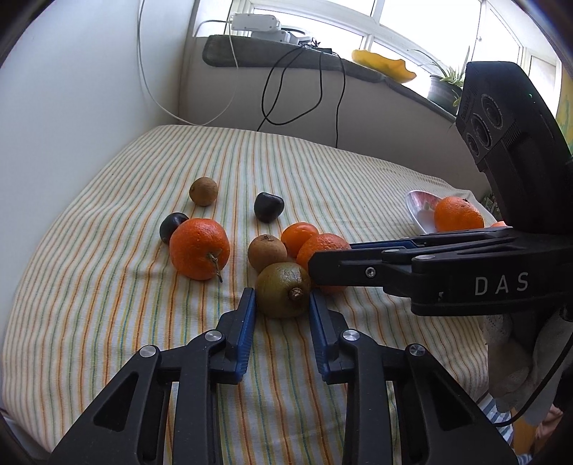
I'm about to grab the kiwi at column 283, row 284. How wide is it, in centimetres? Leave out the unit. 3.0
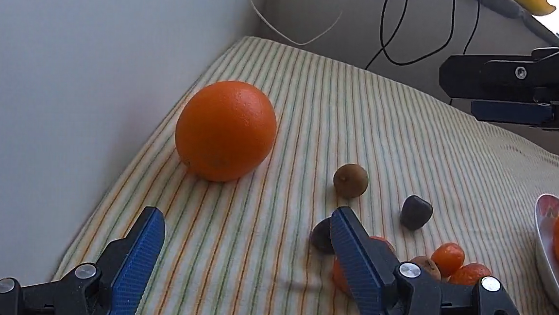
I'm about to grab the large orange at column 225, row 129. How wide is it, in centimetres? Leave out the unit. 6.8
